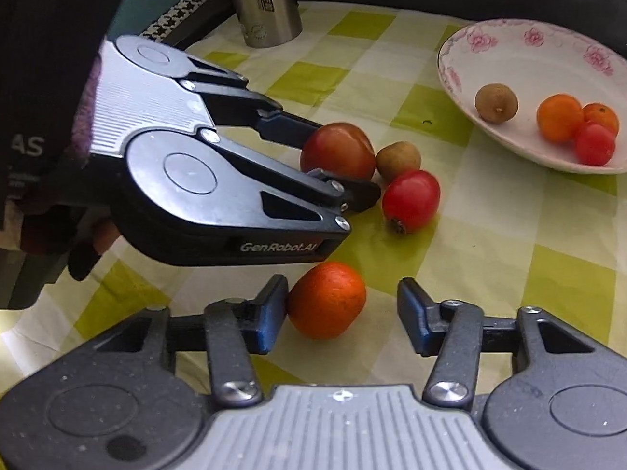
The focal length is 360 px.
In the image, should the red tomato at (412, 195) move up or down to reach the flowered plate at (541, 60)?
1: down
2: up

2

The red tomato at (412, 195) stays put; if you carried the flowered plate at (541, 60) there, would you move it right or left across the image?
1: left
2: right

1

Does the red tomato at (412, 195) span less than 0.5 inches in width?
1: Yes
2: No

2

